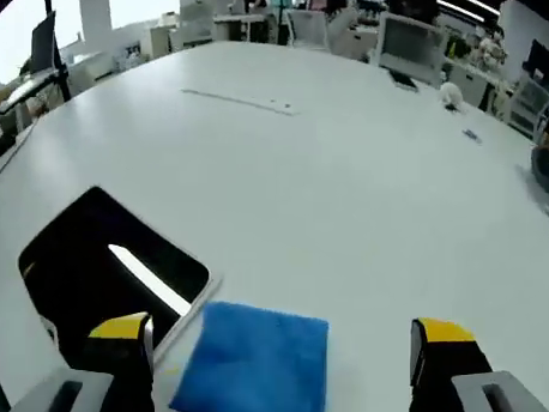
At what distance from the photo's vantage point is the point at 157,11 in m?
3.890

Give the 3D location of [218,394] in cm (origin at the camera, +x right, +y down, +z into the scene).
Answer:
(-3.6, 12.3, 12.8)

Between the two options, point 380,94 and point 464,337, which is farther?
point 380,94

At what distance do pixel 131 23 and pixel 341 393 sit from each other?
6057 mm

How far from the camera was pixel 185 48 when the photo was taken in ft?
9.641

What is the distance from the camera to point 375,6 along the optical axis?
4133mm

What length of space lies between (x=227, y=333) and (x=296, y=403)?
2.77 inches

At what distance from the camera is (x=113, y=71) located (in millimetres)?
3894

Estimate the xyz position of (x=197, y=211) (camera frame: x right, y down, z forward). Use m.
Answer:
(-0.083, 0.006, 0.263)

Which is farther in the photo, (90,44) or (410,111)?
(90,44)

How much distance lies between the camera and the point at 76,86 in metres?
1.540

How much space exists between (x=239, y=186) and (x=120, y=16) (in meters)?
5.780

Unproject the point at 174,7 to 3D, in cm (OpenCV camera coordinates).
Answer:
(-226.7, -457.0, 414.7)

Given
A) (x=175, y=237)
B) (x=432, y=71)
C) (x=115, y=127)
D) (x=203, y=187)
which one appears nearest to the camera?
(x=175, y=237)

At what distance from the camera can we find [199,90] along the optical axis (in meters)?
0.519

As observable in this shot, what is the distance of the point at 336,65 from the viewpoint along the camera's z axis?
736 millimetres

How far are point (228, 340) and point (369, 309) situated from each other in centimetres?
11.8

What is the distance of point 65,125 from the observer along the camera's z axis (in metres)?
0.445

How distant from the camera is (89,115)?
1.530ft

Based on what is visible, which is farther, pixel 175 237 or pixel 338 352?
pixel 175 237

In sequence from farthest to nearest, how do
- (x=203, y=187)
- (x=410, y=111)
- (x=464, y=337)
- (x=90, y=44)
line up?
1. (x=90, y=44)
2. (x=410, y=111)
3. (x=203, y=187)
4. (x=464, y=337)

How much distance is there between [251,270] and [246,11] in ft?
16.144

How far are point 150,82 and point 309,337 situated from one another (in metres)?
0.737
